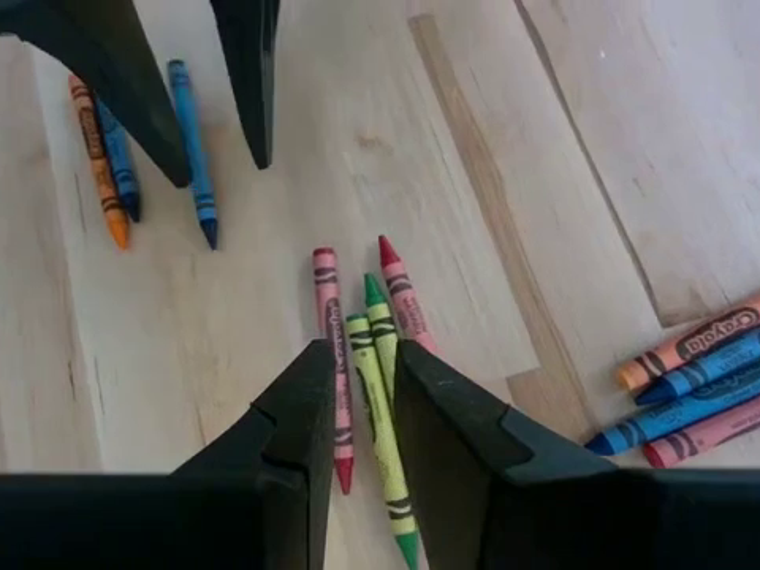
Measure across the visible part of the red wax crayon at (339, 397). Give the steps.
Real size ≈ 8.9 cm
Edges: (322, 247), (349, 486)
Size in pixels = √((349 − 322)² + (486 − 247)²) = 241 px
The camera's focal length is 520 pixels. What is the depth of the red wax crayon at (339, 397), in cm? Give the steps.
Depth = focal length × real size ÷ size in pixels = 520 × 8.9 ÷ 241 = 19.2 cm
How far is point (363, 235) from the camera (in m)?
0.207
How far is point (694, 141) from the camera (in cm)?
19.0
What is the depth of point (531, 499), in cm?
5.3
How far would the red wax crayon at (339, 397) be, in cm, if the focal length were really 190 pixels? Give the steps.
Depth = focal length × real size ÷ size in pixels = 190 × 8.9 ÷ 241 = 7.0 cm
